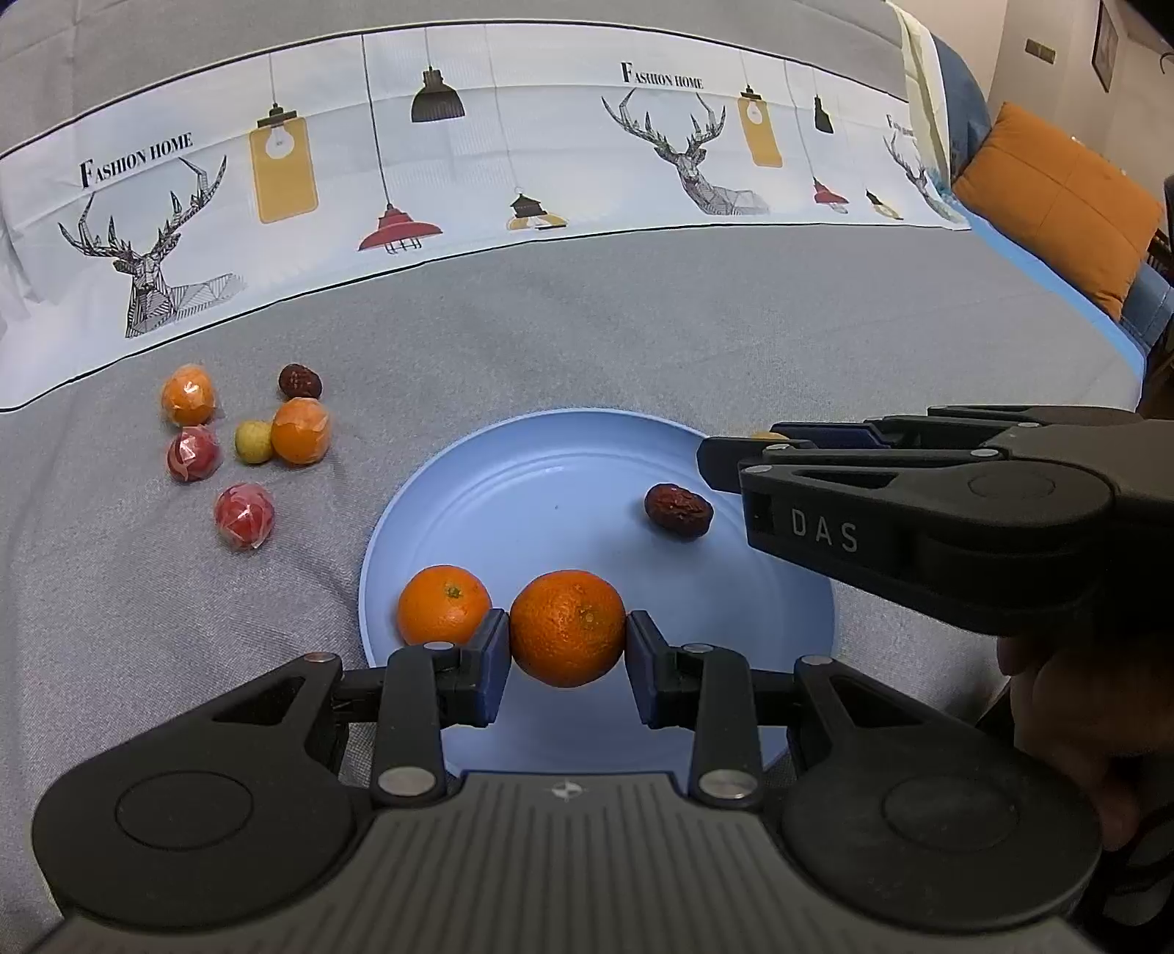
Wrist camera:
true length of the red date at [677, 511]:
3 cm.
the red date at [677, 511]_width:
2 cm.
depth at the red date at [677, 511]:
26 cm.
the blue plate z distance from camera:
27 cm.
camera range to the dark date at [299, 380]:
32 cm.
depth to the orange tangerine:
14 cm.
